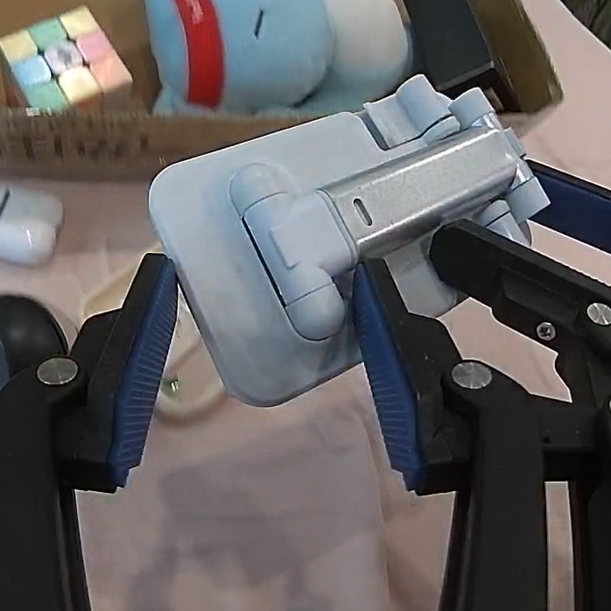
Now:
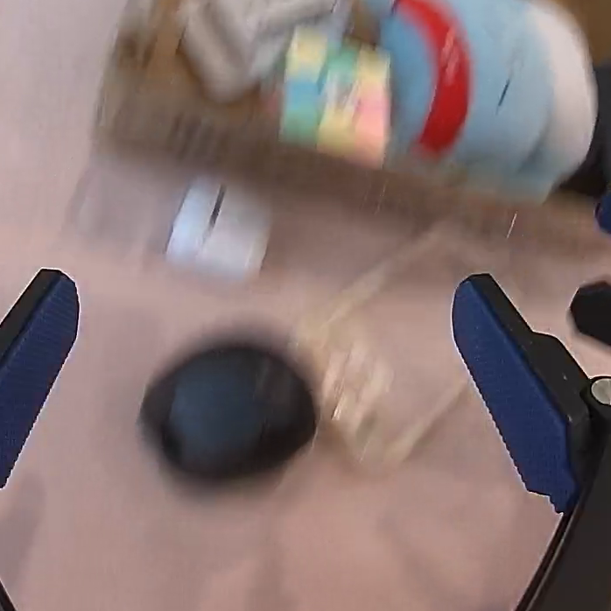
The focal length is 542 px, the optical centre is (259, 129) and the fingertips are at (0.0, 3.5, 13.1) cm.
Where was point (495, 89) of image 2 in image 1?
[248, 21]
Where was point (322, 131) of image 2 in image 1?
[68, 104]
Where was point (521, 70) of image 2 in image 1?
out of view
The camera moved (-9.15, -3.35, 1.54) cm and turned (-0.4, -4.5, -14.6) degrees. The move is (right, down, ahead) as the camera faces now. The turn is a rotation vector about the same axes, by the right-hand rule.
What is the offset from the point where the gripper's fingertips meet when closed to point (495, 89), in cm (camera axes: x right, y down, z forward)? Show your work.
Match in image 1: (248, 21)
Lens distortion: too large to triangulate
Estimated depth: about 25.5 cm
Right of the camera: about 12.0 cm
Down from the camera: about -2.0 cm
From the fingertips = (right, down, depth) - fingertips = (12.0, -2.0, 25.5) - (0.0, 3.5, 13.1) = (12.0, -5.5, 12.4) cm
If I closed now, would that point be between the fingertips? no
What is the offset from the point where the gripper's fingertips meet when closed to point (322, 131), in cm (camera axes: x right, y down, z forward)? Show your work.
Match in image 1: (68, 104)
Lens distortion: small
With the camera's turn undone = (68, 104) rotated by (0.4, 4.5, 14.6) degrees = (127, 60)
Parallax in x = 127 - 322 = -195 px
Pixels from centre = 127 - 259 = -132 px
Depth = (focal length * move right - pixels from centre * move ahead) / parallax = (542 * (-9.15) - (-132) * 1.54) / (-195) = (-4959.3 - (-203.28)) / (-195) = -4756.02 / (-195) = 24.4 cm
Right of the camera = (x - centre x) * depth / focal length = (322 - 259) * 24.4 / 542 = 2.8 cm
Down from the camera = (y - centre y) * depth / focal length = (131 - 129) * 24.4 / 542 = 0.1 cm
From the fingertips = (right, down, depth) - fingertips = (2.8, 0.1, 24.4) - (0.0, 3.5, 13.1) = (2.8, -3.4, 11.3) cm
If I closed now, would that point be between the fingertips? no
